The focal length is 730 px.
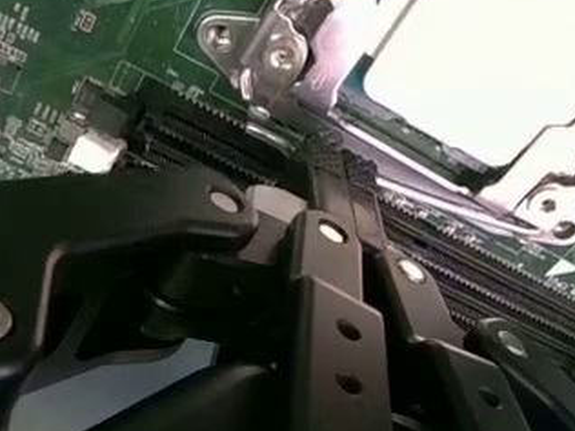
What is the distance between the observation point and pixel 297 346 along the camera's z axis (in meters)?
0.085

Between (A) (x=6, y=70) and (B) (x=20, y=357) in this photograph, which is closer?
(B) (x=20, y=357)

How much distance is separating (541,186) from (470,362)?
7.6 centimetres

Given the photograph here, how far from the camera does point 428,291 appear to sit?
121 millimetres

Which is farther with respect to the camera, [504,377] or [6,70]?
[6,70]

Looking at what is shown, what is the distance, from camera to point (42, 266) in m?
0.081

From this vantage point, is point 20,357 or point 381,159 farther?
point 381,159

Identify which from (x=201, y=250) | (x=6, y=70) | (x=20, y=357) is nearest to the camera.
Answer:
(x=20, y=357)

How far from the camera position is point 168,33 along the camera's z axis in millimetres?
149

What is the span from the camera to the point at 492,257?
180 mm

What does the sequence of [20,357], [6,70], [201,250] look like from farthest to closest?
1. [6,70]
2. [201,250]
3. [20,357]

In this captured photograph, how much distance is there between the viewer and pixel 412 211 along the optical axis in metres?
0.173

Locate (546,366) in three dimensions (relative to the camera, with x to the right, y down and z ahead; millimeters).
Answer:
(41, 24, 116)

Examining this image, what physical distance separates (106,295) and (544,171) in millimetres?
104

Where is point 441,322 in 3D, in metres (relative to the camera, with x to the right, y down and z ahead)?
(0.024, 0.017, 0.113)

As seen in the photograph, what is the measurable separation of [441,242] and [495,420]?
0.088m

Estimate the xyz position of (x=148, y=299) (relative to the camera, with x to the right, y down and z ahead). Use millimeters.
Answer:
(-20, 12, 105)

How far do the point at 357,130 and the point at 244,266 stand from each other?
0.058 meters

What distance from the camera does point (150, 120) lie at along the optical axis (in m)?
0.145

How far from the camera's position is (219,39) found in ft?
0.493

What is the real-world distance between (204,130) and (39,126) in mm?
38

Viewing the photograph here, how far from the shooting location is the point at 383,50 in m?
0.143

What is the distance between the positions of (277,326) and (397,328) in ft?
0.065
